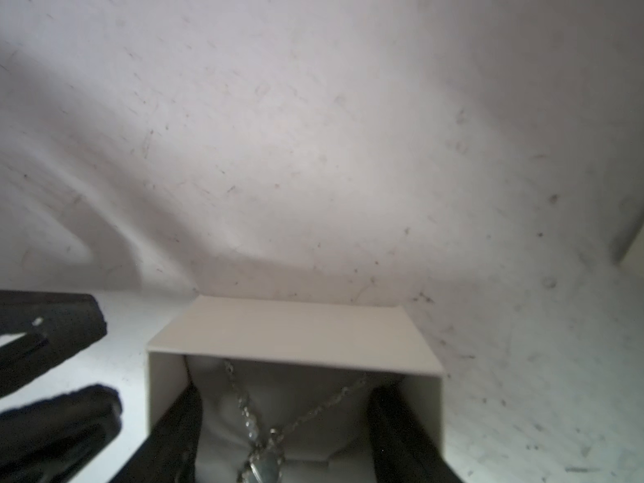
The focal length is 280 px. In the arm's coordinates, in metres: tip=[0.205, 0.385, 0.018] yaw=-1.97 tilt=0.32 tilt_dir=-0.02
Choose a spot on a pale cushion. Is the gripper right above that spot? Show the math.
Pale cushion: at (324, 444)
Going straight down, the gripper lands at: (287, 401)
Gap right in the picture: about 0.013 m
Gap up in the picture: about -0.011 m
Picture right, in the arm's axes = (cos(yaw), sin(yaw)) = (cos(-1.97), sin(-1.97)) = (-0.389, -0.921)
Picture up, in the arm's axes = (-sin(yaw), cos(yaw)) = (0.921, -0.389)
Move = gap right * picture right + gap up * picture up = 0.013 * (-0.389, -0.921) + (-0.011) * (0.921, -0.389) = (-0.015, -0.008) m
New position = tip + move = (0.205, 0.385) + (-0.015, -0.008) = (0.190, 0.377) m
Length of the move = sqrt((-0.015)^2 + (-0.008)^2) = 0.017 m
Lined up (within 0.02 m)? 0.017 < 0.02, so yes
